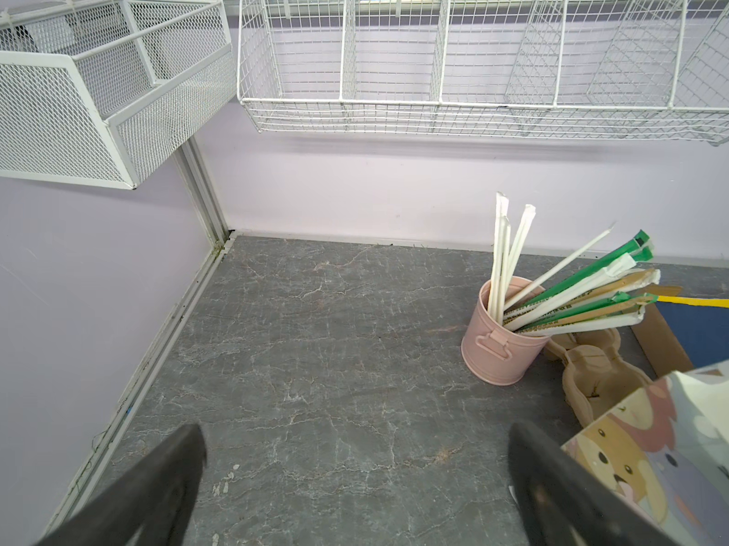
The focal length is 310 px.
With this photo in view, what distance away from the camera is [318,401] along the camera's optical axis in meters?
0.429

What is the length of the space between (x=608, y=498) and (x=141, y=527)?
0.349 ft

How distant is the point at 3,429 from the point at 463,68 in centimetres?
70.8

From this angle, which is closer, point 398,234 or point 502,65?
point 502,65

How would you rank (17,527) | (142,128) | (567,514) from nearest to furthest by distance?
(567,514) → (142,128) → (17,527)

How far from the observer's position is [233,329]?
50.6cm

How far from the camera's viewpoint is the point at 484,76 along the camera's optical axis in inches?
18.13

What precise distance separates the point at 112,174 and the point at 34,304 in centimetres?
21.0

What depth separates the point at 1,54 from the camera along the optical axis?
207mm

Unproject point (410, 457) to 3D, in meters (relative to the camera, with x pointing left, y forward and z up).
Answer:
(-0.056, 0.386, -0.213)

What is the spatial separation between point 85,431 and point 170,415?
0.125 meters

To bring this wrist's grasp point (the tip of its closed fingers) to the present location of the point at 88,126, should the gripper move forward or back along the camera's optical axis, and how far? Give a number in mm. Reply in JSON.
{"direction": "forward", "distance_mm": 142}

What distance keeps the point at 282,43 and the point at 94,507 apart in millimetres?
538

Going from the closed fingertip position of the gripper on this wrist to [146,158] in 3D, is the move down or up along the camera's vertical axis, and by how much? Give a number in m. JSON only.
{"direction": "up", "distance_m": 0.153}

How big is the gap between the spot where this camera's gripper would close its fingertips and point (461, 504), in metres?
0.346

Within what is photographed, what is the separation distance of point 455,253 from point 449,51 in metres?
0.323

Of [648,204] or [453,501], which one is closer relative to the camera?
[453,501]

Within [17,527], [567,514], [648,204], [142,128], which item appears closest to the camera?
[567,514]

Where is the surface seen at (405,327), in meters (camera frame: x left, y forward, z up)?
(-0.067, 0.512, -0.083)

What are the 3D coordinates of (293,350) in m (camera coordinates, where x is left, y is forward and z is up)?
(0.114, 0.482, -0.114)

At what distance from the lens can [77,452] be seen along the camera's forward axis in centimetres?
40.3

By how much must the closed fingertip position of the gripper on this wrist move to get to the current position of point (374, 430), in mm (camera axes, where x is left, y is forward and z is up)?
(-18, 312, -143)

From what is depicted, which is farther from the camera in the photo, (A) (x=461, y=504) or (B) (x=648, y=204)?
(B) (x=648, y=204)

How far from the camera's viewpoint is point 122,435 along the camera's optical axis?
1.302 ft

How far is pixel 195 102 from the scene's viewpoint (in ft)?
1.125

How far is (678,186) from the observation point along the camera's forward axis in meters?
0.552

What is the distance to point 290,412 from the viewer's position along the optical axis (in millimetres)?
419
